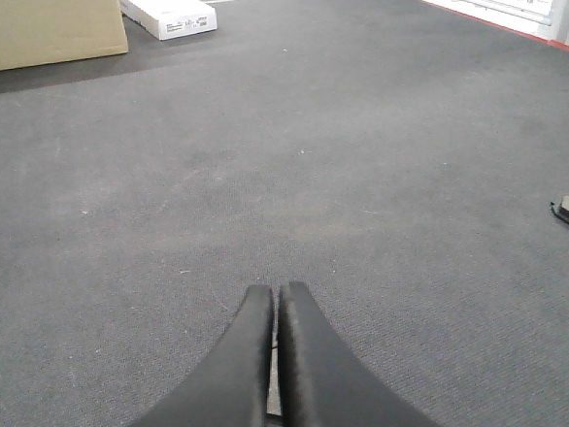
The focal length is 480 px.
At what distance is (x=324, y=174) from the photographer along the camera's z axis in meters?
0.591

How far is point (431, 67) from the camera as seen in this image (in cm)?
86.5

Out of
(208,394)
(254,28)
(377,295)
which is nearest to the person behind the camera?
(208,394)

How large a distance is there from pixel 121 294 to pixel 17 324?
87 mm

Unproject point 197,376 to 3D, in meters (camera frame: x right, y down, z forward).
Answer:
(-0.014, 0.026, 0.078)

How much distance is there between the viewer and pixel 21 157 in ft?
2.132

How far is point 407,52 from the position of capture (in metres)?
0.929

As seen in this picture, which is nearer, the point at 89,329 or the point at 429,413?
the point at 429,413

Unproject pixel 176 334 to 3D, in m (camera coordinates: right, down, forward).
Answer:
(-0.090, 0.100, 0.401)

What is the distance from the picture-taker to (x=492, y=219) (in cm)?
50.9

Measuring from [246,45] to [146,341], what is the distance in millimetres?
764

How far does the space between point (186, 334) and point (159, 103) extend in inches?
19.26

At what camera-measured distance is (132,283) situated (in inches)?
17.68

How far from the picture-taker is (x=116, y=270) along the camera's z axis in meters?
0.465

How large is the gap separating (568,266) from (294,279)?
253 mm

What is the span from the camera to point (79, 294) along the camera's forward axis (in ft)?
1.443

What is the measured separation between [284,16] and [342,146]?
0.660 metres

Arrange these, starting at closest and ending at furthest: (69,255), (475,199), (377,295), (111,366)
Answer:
(111,366), (377,295), (69,255), (475,199)

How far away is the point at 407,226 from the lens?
19.84 inches

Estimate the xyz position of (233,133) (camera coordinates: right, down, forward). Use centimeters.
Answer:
(-7.4, -11.6, 68.8)

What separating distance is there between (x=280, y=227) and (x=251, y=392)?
1.436 ft

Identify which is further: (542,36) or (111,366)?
(542,36)
